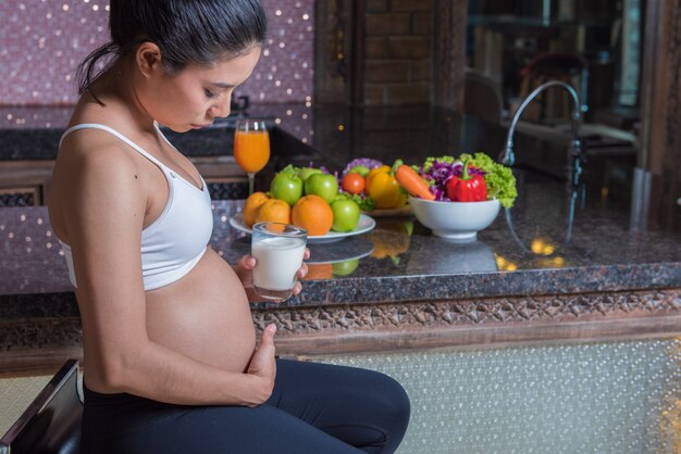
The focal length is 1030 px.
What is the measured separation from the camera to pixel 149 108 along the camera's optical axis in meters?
1.54

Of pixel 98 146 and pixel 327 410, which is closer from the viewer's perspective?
pixel 98 146

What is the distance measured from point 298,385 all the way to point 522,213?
1.13 meters

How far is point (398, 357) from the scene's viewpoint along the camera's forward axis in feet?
7.17

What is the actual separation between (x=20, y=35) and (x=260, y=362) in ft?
11.3

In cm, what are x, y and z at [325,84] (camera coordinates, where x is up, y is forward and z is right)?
(70, 504, -7)

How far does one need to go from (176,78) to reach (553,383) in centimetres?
118

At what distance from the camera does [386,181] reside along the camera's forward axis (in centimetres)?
260

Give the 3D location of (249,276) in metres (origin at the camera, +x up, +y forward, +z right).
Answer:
(-0.09, 1.91, -0.17)

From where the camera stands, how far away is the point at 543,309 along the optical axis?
2.20m

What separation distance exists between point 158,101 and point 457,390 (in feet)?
3.40

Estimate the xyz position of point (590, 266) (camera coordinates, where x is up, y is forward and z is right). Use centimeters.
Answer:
(-8, 217, 53)

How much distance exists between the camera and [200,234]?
1.57 m

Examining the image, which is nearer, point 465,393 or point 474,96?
point 465,393

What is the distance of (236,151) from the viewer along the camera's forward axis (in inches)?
120

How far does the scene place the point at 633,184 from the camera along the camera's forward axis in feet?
10.3

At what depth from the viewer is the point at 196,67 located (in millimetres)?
1479

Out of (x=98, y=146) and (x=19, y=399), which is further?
(x=19, y=399)

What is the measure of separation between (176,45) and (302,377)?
66cm

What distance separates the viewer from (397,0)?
4.91 m

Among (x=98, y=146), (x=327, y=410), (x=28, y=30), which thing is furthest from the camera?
(x=28, y=30)

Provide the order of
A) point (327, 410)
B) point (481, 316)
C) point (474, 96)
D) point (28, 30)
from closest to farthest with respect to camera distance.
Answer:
1. point (327, 410)
2. point (481, 316)
3. point (28, 30)
4. point (474, 96)

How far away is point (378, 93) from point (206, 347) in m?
3.53
